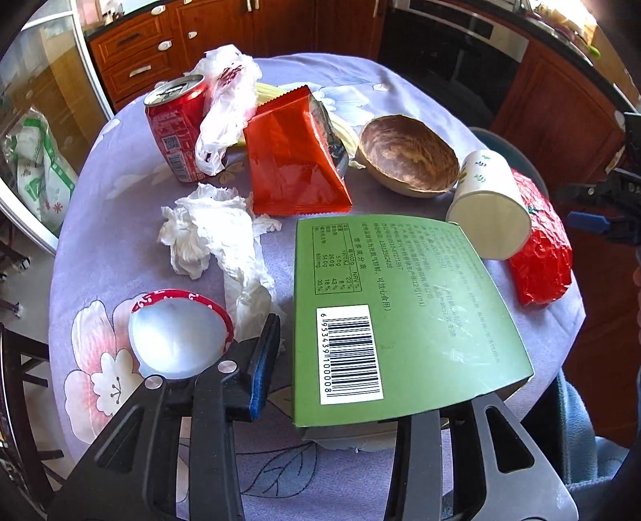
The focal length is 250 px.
How much farther the surface at (308, 99) is than the surface at (500, 323) from the camera: 6.9 centimeters.
Along the camera's viewing axis, the surface at (215, 142) is 12.0 centimeters out.
Measured from the camera, the surface at (512, 186) sits behind the surface at (465, 311) by 4.9 centimeters.
